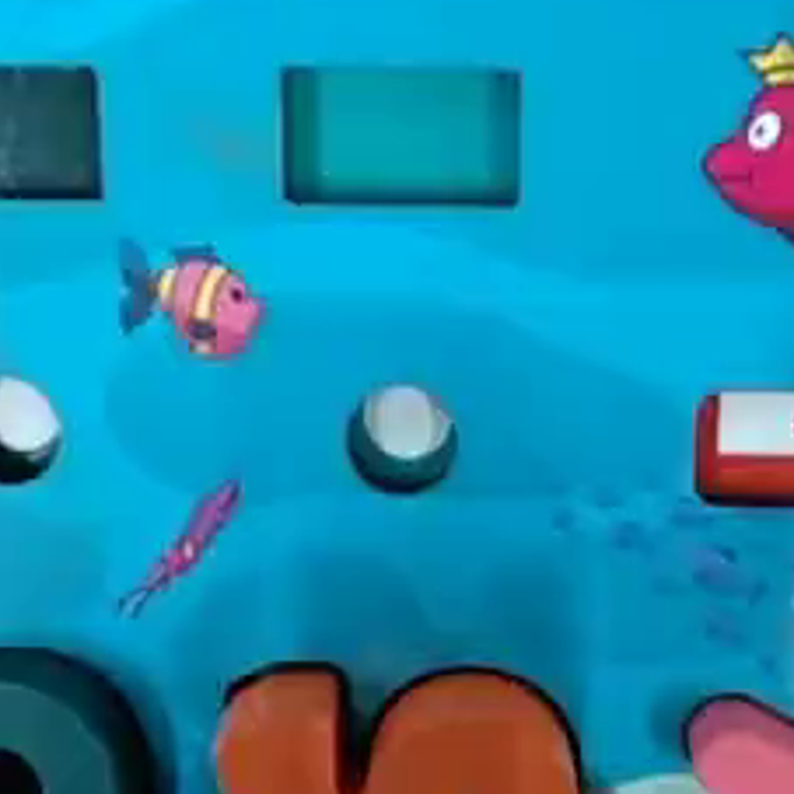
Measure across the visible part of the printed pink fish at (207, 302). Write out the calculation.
Actual size ≈ 1.5 cm
Opposite edges: (126, 295), (259, 307)
Size in pixels = √((259 - 126)² + (307 - 295)²) = 134 px
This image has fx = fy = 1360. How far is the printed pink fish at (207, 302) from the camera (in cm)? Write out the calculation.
Depth = focal length × actual size / size in pixels = 1360 × 1.5 / 134 = 15.2 cm
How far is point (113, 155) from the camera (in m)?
0.145
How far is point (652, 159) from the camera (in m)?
0.143
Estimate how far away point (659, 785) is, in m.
0.159
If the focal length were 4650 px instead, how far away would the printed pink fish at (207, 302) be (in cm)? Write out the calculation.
Depth = focal length × actual size / size in pixels = 4650 × 1.5 / 134 = 52.1 cm
